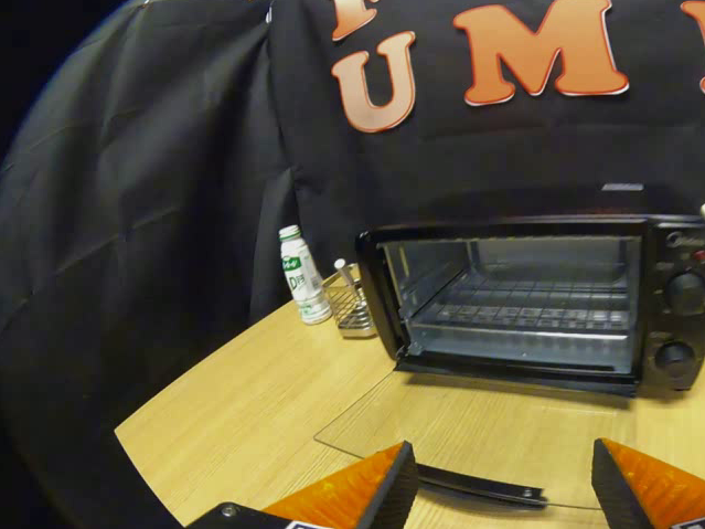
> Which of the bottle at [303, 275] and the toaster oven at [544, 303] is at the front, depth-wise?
When the bottle at [303, 275] and the toaster oven at [544, 303] are compared by distance to the camera, the closer is the toaster oven.
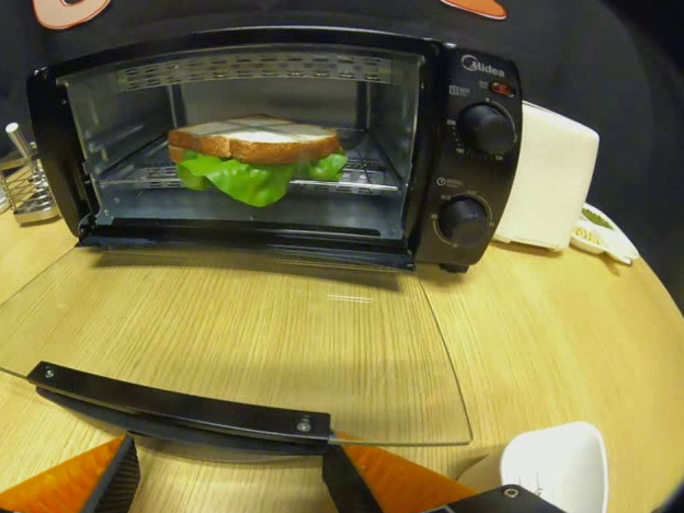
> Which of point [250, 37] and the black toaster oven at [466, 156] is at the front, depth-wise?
When point [250, 37] and the black toaster oven at [466, 156] are compared by distance to the camera, the closer is point [250, 37].
